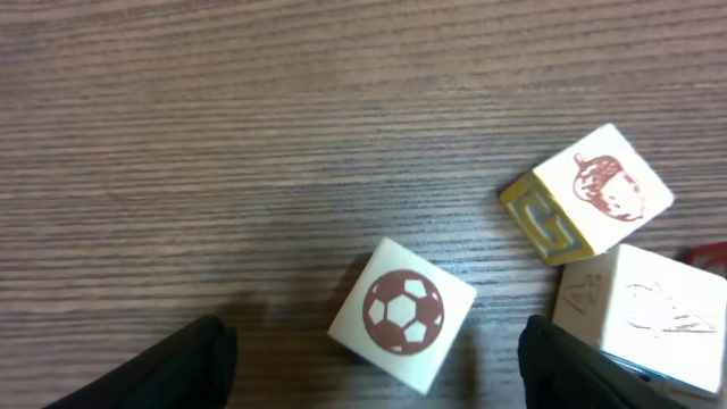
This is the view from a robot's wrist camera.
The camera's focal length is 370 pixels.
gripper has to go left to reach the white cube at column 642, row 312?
no
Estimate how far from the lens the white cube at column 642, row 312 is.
3.8 in
